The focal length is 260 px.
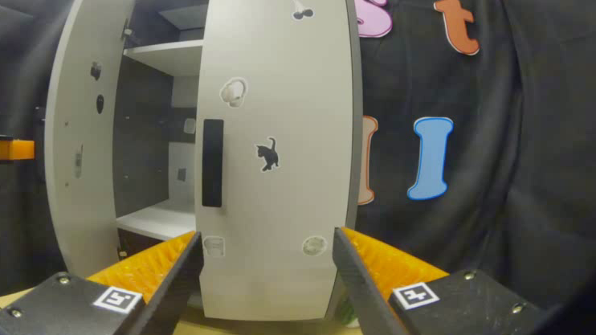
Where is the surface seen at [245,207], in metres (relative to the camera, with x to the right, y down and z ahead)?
(-0.087, 0.079, 0.426)

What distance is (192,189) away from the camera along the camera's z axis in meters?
0.76

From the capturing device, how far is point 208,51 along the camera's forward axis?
383 mm

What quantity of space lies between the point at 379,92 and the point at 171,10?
0.68m

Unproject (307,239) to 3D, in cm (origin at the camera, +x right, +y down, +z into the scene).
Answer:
(1.9, 14.3, 43.5)

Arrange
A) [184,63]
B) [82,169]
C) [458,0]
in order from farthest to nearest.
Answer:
[458,0] > [184,63] > [82,169]

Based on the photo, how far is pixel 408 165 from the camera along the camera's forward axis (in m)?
0.81

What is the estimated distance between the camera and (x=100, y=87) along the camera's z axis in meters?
0.37

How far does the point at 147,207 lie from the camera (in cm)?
62.5

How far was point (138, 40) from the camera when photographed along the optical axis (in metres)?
0.45

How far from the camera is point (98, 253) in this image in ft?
1.31

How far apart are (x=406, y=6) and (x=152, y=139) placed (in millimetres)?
980

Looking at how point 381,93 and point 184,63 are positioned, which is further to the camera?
point 381,93

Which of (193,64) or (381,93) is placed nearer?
(193,64)

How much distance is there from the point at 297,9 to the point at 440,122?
0.65 m

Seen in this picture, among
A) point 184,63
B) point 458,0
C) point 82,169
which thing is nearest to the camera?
point 82,169

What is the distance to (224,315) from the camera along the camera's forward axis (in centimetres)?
46.1

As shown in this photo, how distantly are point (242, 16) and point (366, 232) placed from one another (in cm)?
82.3

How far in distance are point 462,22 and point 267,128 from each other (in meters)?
0.91

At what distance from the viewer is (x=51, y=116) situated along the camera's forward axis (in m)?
0.26

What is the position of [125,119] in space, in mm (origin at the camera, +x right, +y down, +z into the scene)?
(-390, -111, 481)

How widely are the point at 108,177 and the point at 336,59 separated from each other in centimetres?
52.5

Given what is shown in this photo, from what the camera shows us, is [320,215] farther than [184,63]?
No
